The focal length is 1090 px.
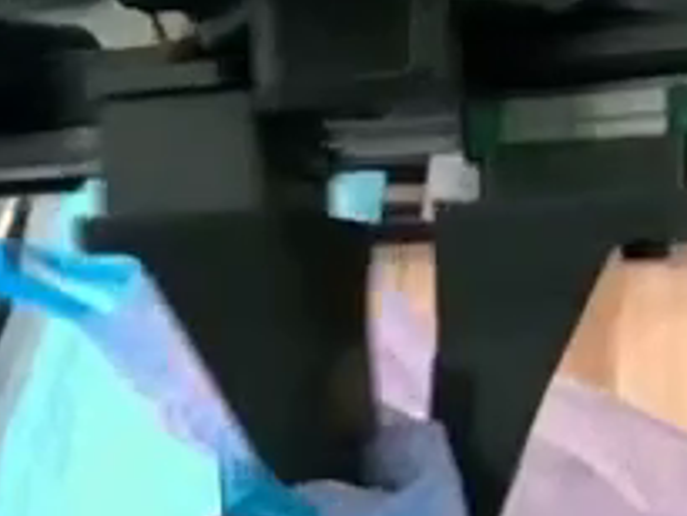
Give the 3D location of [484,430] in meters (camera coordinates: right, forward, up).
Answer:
(0.019, 0.149, -0.023)

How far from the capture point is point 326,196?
0.480 feet

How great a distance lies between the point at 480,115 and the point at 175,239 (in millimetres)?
43

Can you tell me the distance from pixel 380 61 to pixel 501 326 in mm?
37

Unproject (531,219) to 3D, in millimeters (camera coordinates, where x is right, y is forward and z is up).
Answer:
(22, 139, 4)

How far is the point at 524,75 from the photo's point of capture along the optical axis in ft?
0.482

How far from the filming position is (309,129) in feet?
0.477

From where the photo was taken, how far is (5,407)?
26.58 inches

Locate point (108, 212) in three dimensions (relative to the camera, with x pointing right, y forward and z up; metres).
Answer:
(-0.031, 0.140, 0.006)

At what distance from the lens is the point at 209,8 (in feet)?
0.433

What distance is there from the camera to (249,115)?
13.9 centimetres

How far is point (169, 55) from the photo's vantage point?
0.473ft

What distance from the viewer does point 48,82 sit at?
161 mm

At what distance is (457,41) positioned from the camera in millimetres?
143

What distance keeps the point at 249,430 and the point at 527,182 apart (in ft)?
0.161
